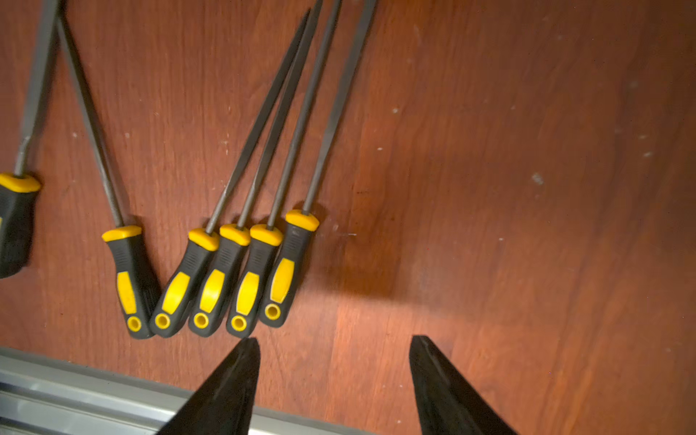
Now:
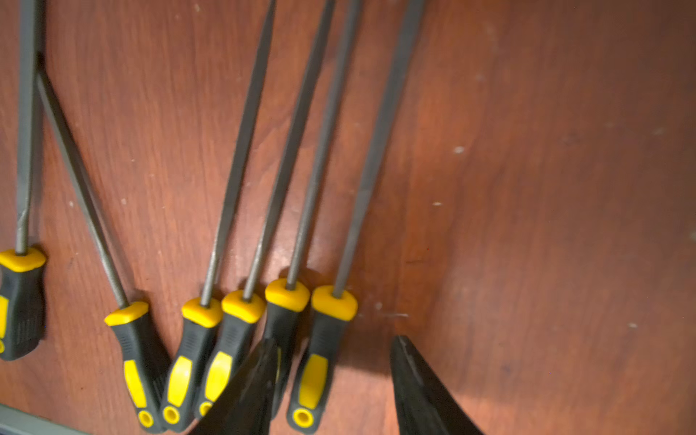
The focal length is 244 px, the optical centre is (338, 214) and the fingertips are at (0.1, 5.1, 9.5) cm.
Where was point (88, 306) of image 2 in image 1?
[79, 232]
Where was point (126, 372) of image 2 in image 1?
[119, 282]
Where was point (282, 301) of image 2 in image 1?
[263, 238]
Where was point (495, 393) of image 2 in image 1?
[415, 293]
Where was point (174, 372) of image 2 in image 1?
[172, 285]
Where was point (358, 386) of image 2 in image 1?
[316, 295]
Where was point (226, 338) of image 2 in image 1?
[221, 259]
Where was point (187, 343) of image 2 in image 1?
[188, 262]
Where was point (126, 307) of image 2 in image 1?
[122, 226]
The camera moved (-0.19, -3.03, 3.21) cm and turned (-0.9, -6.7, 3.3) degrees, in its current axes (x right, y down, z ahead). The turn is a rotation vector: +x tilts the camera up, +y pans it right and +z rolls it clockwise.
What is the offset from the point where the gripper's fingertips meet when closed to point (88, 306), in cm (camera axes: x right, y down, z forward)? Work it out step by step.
In image 1: (79, 232)
Lens distortion: small
With the camera's turn undone = (79, 232) rotated by (0.9, 6.7, -3.3) degrees = (135, 239)
Disparity in y = 239 - 306 = -67 px
Pixels from centre = 239 - 214 = 25 px
Depth = (focal length × move down - pixels from centre × move ahead) / disparity = (244 × (-3.03) - 25 × 3.21) / (-67) = (-739.32 - 80.25) / (-67) = -819.57 / (-67) = 12.2 cm
Right of the camera ≈ -12.5 cm
Down from the camera ≈ 4.3 cm
Offset = (right, down, depth) - fingertips = (-12.5, 4.3, 12.2) - (0.1, 5.1, 9.5) = (-12.6, -0.8, 2.7) cm
Between the fingers? no
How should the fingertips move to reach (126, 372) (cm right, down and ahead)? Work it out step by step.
In image 1: (119, 282)
Lens distortion: small
With the camera's turn undone = (119, 282) rotated by (0.9, 6.7, -3.3) degrees = (170, 283)
Disparity in y = 283 - 372 = -89 px
Pixels from centre = 283 - 214 = 69 px
Depth = (focal length × move down - pixels from centre × move ahead) / disparity = (244 × (-3.03) - 69 × 3.21) / (-89) = (-739.32 - 221.49) / (-89) = -960.81 / (-89) = 10.8 cm
Right of the camera ≈ -9.4 cm
Down from the camera ≈ 6.6 cm
Offset = (right, down, depth) - fingertips = (-9.4, 6.6, 10.8) - (0.1, 5.1, 9.5) = (-9.5, 1.5, 1.3) cm
Between the fingers? no
